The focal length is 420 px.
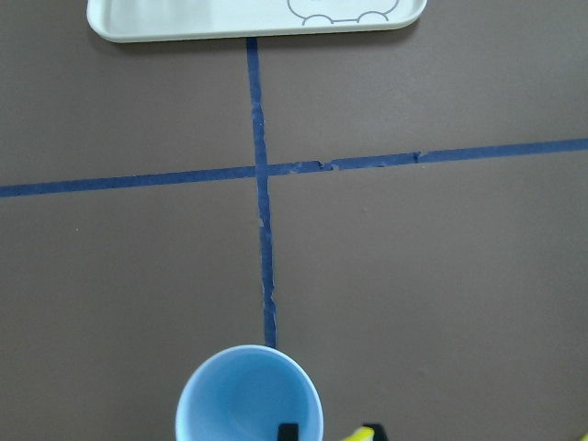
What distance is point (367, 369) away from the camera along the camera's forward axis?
30.5 centimetres

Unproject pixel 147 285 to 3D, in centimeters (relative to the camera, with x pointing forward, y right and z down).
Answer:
(32.5, -11.3, 5.1)

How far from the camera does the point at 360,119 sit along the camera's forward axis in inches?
14.12

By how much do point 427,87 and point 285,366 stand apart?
0.26 metres

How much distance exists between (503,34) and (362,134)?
16.3 cm

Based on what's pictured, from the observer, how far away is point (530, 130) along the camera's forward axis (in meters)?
0.35

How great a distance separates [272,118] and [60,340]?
0.24 metres

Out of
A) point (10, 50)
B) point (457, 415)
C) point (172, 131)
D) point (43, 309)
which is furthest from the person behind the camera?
point (10, 50)

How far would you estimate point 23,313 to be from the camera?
12.66 inches

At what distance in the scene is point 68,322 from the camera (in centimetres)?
31.9

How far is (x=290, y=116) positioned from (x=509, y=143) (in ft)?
0.60

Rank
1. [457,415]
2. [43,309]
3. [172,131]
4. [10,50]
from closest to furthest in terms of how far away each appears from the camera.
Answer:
1. [457,415]
2. [43,309]
3. [172,131]
4. [10,50]

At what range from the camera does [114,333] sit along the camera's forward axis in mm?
316

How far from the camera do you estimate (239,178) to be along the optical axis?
0.35 metres

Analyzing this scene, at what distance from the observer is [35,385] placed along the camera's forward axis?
30.7 cm

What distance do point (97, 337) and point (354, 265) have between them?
199mm

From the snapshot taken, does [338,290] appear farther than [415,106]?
No

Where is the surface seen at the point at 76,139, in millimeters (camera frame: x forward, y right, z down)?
(360, -185, -68)

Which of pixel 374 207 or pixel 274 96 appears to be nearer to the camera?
pixel 374 207

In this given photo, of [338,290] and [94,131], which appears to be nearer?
[338,290]

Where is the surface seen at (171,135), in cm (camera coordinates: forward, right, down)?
(35.9, -10.5, -7.1)

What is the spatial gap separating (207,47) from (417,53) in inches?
7.38

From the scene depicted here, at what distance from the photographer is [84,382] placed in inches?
12.08
